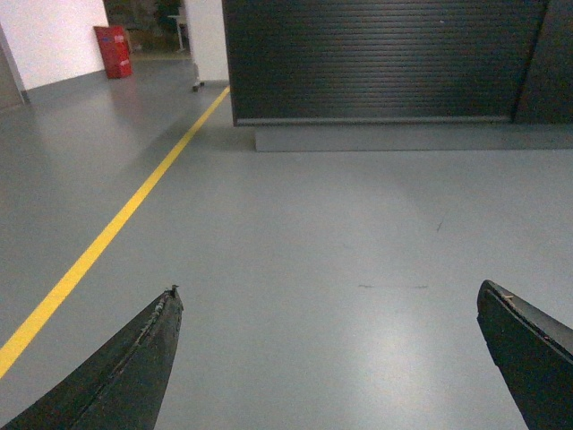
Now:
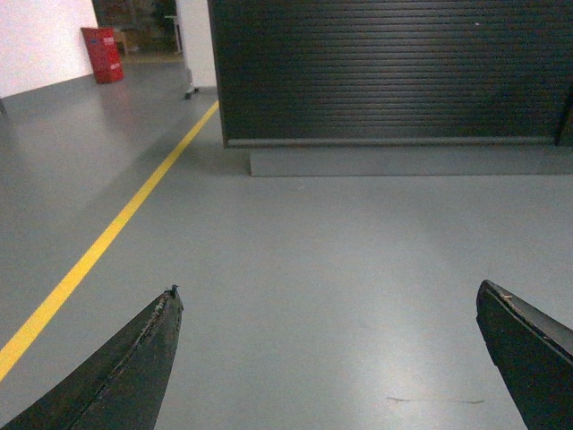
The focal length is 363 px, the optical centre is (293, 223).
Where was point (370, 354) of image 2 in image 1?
[357, 295]
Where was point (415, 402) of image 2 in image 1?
[393, 328]
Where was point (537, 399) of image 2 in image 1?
on the gripper
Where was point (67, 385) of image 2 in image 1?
on the gripper
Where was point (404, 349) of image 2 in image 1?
[385, 292]
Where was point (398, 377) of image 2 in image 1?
[380, 311]
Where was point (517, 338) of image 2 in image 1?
on the gripper
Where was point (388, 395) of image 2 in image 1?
[370, 324]
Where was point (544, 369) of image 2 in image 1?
on the gripper
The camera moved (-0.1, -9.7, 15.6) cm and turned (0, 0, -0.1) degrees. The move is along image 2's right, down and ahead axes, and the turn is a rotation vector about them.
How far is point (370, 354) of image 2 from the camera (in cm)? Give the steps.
Same point in image 1: (357, 295)
Lens distortion: small
With the camera's turn undone = (357, 295) rotated by (0, 0, 0.1) degrees = (357, 295)
Disparity in y = 295 - 354 = -59 px
Pixels from centre = 295 - 223 = 72 px
Depth = (focal length × move down - pixels from centre × move ahead) / disparity = (363 × (-9.7) - 72 × 15.6) / (-59) = (-3521.1 - 1123.2) / (-59) = -4644.3 / (-59) = 78.7 cm
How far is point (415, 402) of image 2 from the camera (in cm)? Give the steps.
Same point in image 1: (393, 328)
Lens distortion: small
With the camera's turn undone = (393, 328) rotated by (0, 0, 0.1) degrees = (393, 328)
Disparity in y = 328 - 402 = -74 px
Pixels from centre = 328 - 223 = 105 px
Depth = (focal length × move down - pixels from centre × move ahead) / disparity = (363 × (-9.7) - 105 × 15.6) / (-74) = (-3521.1 - 1638) / (-74) = -5159.1 / (-74) = 69.7 cm
